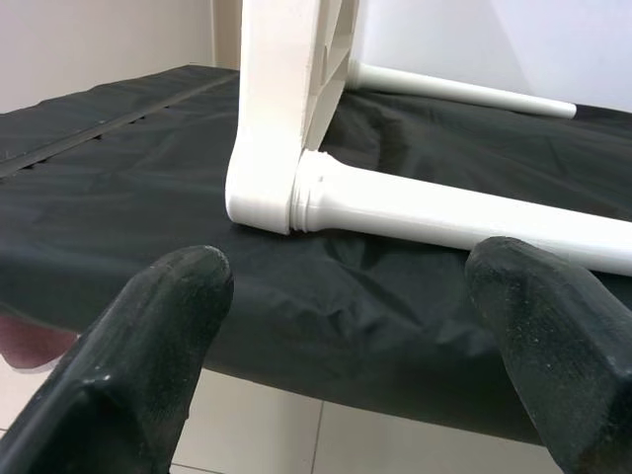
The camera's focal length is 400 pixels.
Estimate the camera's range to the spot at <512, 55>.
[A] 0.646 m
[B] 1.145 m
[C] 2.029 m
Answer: [A] 0.646 m
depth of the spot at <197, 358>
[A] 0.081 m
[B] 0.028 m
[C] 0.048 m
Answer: [A] 0.081 m
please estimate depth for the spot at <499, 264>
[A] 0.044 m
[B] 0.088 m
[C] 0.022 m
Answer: [B] 0.088 m
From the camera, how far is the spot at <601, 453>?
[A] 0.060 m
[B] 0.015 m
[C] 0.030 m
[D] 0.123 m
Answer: [A] 0.060 m
